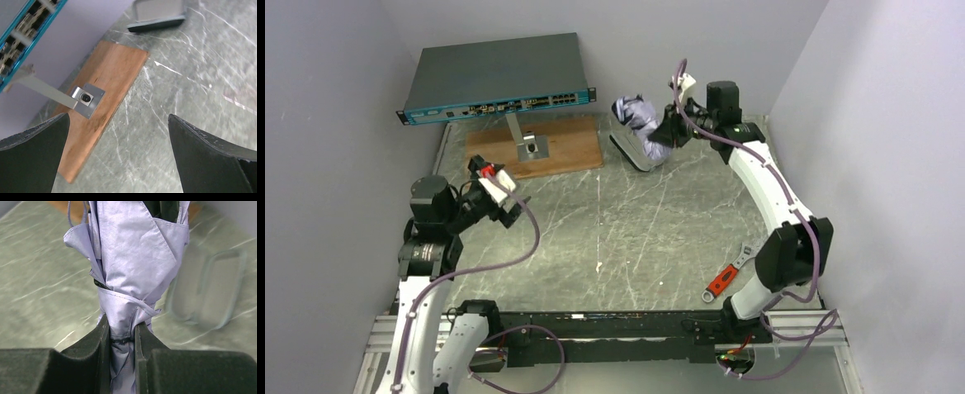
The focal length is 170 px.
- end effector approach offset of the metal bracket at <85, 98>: 9.4 in
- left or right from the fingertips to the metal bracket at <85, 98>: left
